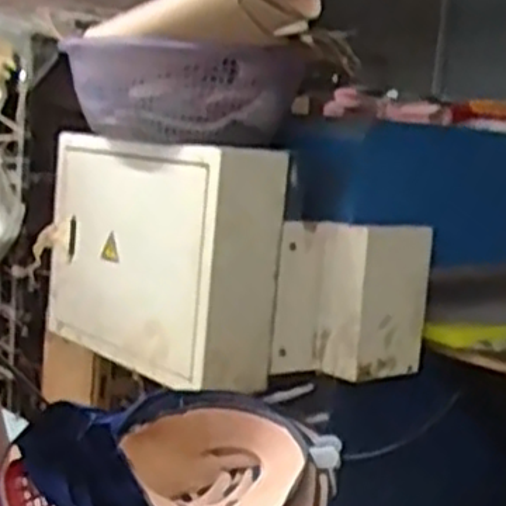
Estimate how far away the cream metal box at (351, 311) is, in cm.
140.5
